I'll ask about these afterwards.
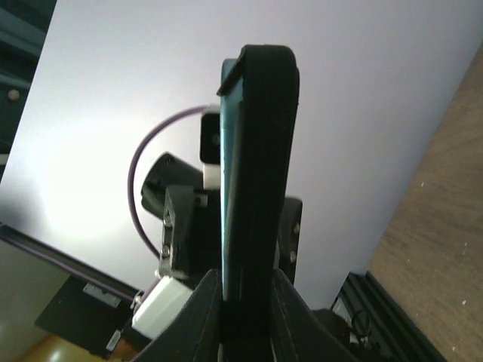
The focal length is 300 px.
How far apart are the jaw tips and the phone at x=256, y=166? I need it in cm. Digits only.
4.4
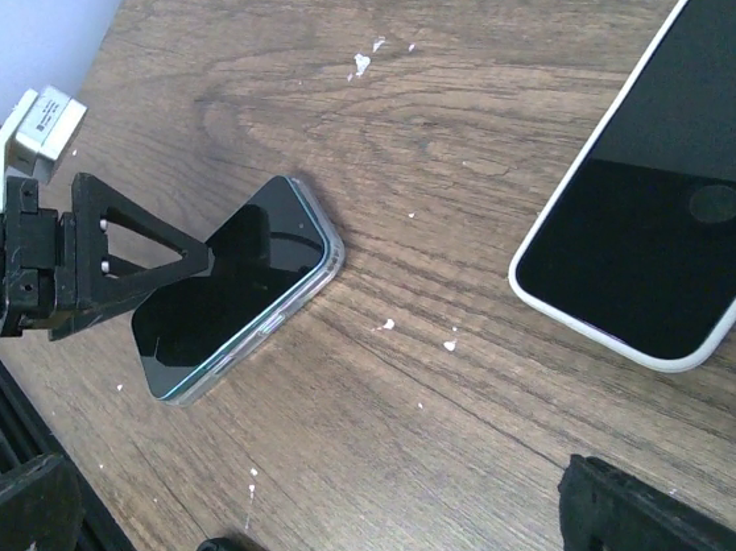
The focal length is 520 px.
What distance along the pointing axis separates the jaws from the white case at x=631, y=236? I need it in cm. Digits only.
11.4
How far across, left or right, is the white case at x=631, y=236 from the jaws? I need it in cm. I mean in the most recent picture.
right by 11.7
